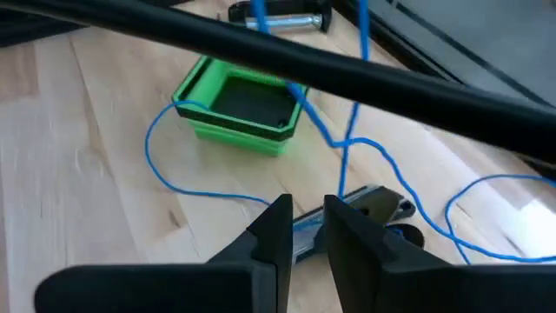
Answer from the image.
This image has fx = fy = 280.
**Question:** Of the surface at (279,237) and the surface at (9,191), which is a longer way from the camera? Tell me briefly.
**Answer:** The surface at (9,191), I'd say.

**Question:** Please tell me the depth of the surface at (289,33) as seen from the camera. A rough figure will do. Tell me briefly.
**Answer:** Approximately 39 centimeters.

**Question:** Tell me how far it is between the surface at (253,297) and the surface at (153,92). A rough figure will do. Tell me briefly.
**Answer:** It's about 33 centimeters.

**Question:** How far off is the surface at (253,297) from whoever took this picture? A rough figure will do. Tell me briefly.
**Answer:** It's 4 centimeters away.

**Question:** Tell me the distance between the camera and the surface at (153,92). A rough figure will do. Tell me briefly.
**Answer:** I'd estimate 32 centimeters.

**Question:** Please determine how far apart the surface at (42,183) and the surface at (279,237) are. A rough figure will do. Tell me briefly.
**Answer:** The distance is about 28 centimeters.

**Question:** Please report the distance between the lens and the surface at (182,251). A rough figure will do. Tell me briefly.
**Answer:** Approximately 22 centimeters.

